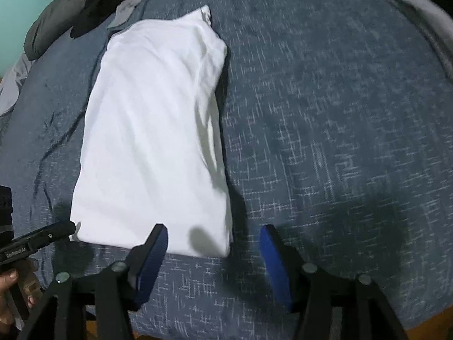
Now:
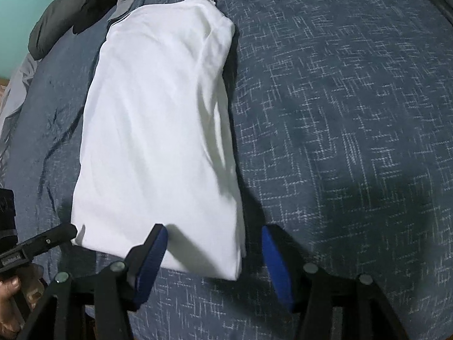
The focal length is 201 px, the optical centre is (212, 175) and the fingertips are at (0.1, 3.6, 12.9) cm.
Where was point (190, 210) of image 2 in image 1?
[189, 206]
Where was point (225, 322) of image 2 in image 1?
[216, 300]
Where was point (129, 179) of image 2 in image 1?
[132, 180]
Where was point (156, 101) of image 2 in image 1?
[158, 114]
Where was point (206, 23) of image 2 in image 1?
[203, 44]
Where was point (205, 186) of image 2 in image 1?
[201, 185]
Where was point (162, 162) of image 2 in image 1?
[164, 166]
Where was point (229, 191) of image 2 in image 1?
[221, 189]
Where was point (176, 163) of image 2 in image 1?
[176, 167]
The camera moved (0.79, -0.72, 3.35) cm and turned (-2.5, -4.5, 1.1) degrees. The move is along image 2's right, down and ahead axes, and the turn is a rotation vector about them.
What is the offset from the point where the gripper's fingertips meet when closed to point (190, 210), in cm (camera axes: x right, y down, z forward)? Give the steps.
Same point in image 1: (189, 206)
Lens distortion: small
Corrected for the turn = (189, 206) rotated by (2.5, 4.5, -1.1) degrees = (205, 197)
Parallax in x = 205 − 190 = 15 px
Pixels from centre = 205 − 212 = -7 px
Depth = (focal length × move right − pixels from centre × move ahead) / parallax = (201 × 0.79 − (-7) × 3.35) / 15 = (158.79 − (-23.45)) / 15 = 182.24 / 15 = 12.1 cm
Right of the camera = (x − centre x) × depth / focal length = (190 − 212) × 12.1 / 201 = -1.3 cm
Down from the camera = (y − centre y) × depth / focal length = (210 − 175) × 12.1 / 201 = 2.1 cm
From the fingertips = (right, down, depth) − fingertips = (-1.3, 2.1, 12.1) − (0.1, 3.6, 12.9) = (-1.4, -1.5, -0.8) cm
If I closed now, would that point be between the fingertips? maybe
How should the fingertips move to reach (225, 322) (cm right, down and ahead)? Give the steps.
Same point in image 1: (216, 300)
Lens distortion: too large to triangulate
Estimated depth ≈ 11.9 cm
Right of the camera ≈ 0.9 cm
Down from the camera ≈ 10.8 cm
From the fingertips = (right, down, depth) − fingertips = (0.9, 10.8, 11.9) − (0.1, 3.6, 12.9) = (0.8, 7.2, -1.0) cm
If I closed now, would that point be between the fingertips? no
